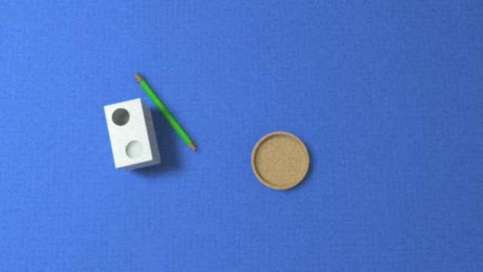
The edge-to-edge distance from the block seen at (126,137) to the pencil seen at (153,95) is 0.8 centimeters.
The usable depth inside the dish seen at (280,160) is 0.9 centimeters.
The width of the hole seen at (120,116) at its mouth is 2.3 centimeters.
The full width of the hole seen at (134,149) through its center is 2.3 centimeters.
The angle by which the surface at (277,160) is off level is 0 degrees.
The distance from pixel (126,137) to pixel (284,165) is 21.1 centimeters.
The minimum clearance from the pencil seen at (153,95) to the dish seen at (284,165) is 7.5 centimeters.
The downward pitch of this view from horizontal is 83 degrees.
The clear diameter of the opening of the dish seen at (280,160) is 7.1 centimeters.
